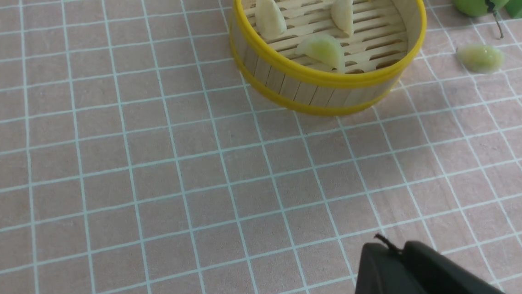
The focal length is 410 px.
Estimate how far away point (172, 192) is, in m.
0.429
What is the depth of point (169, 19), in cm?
53.3
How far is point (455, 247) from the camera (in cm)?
44.1
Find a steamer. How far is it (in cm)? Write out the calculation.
Location: (327, 78)
Edge pixels: (233, 58), (413, 58)
Apparent size = 413 − 233 = 180 px
Physical size ≈ 20.5 cm
Depth = focal length × physical size ÷ apparent size = 410 × 20.5 ÷ 180 = 46.7 cm
